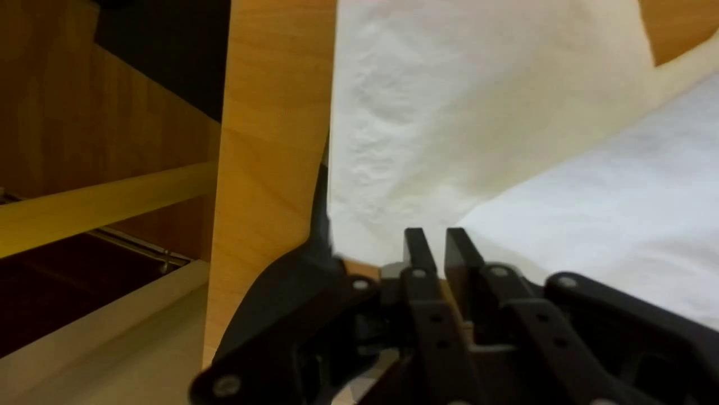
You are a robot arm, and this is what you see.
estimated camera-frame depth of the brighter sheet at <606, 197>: 20.4 cm.
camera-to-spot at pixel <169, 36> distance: 113.5 cm.
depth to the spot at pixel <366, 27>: 21.4 cm.
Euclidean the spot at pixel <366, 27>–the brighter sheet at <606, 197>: 14.8 cm.
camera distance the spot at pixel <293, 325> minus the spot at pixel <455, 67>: -10.8 cm.
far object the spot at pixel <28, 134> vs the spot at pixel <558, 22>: The spot at pixel <28, 134>.
